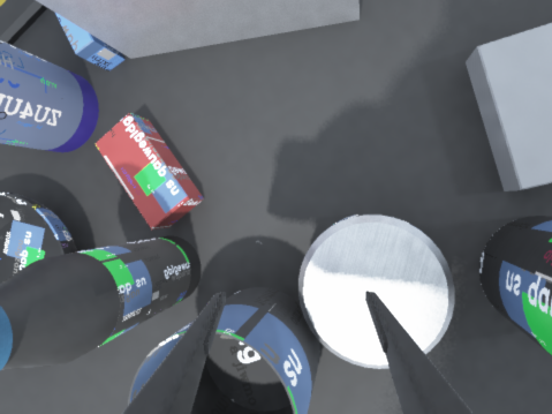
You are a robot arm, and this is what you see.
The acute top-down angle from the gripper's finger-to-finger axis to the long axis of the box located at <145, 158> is 53 degrees.
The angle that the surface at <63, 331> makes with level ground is 68 degrees.
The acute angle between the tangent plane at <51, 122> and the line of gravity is 0 degrees.
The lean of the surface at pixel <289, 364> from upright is 0 degrees.
